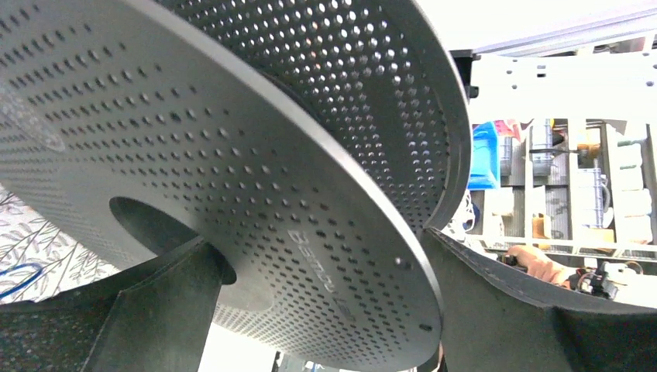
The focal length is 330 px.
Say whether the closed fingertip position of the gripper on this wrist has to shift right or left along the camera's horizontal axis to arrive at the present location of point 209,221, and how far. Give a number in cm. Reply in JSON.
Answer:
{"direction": "left", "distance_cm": 3.4}

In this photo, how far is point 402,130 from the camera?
14.6cm

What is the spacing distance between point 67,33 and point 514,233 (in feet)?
14.28

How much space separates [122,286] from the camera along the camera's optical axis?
80 mm

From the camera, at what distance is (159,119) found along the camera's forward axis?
0.07m

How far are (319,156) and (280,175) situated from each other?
0.50 inches

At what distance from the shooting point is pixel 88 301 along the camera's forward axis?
66mm

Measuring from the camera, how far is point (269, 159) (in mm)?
71

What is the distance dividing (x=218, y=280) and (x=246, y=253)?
0.118ft

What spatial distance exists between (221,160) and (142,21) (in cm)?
3.1

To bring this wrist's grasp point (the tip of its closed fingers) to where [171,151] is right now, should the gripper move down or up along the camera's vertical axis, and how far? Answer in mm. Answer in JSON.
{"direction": "up", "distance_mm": 28}

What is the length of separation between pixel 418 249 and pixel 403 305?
0.077ft

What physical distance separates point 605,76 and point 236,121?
38.6cm

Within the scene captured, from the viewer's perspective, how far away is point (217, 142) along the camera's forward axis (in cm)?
7.3

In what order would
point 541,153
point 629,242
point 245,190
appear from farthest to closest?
point 541,153, point 629,242, point 245,190

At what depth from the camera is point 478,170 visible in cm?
72.3

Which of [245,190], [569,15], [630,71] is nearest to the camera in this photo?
[245,190]

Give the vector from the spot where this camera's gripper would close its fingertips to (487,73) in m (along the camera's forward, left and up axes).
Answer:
(0.200, -0.169, 0.142)

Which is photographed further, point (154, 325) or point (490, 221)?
point (490, 221)

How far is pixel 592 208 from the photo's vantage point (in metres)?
3.47

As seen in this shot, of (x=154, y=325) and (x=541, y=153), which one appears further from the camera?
(x=541, y=153)

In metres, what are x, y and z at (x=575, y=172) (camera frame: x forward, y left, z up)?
(3.587, -2.667, 0.186)

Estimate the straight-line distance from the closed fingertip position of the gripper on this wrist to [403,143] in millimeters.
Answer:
53

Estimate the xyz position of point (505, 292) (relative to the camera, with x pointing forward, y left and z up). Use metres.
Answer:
(0.078, -0.041, -0.024)

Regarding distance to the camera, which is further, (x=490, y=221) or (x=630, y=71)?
(x=490, y=221)

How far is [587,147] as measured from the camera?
11.810ft

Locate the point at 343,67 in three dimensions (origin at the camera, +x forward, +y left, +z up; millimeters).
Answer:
(139, -6, 51)
